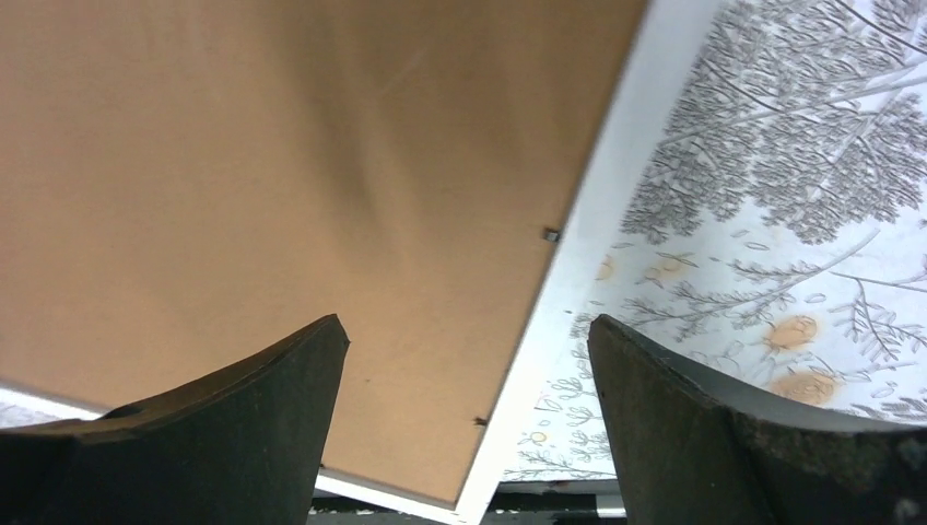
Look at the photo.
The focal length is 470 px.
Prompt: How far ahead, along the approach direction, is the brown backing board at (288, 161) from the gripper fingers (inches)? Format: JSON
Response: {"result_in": 2.5}

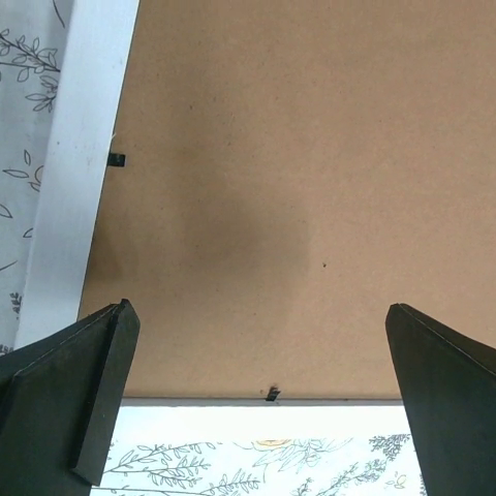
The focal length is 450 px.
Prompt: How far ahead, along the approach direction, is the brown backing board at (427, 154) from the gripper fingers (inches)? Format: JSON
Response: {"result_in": 3.1}

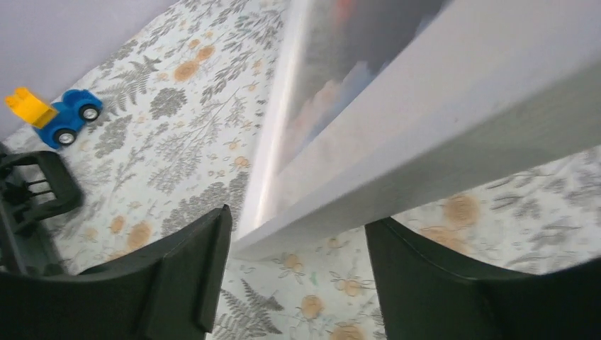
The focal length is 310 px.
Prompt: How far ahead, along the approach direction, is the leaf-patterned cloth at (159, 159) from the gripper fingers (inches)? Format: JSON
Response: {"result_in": 7.1}

